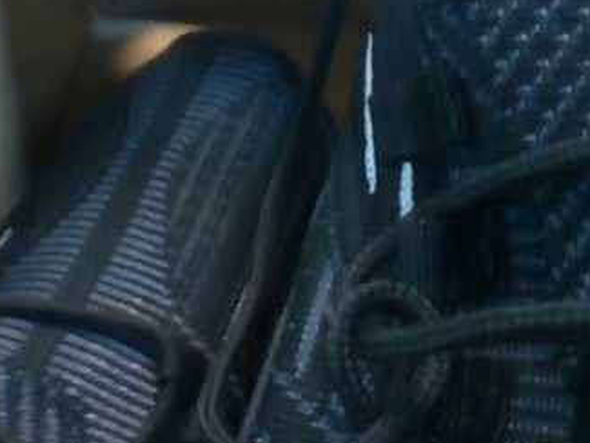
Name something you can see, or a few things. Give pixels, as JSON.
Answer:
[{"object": "shoe", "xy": [545, 182]}, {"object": "mate", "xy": [109, 275]}]

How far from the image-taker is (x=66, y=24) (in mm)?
299

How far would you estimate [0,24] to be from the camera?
26.6 centimetres

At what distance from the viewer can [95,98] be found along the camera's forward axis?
0.313m

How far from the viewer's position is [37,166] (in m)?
0.299

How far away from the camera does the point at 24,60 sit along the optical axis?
11.06 inches
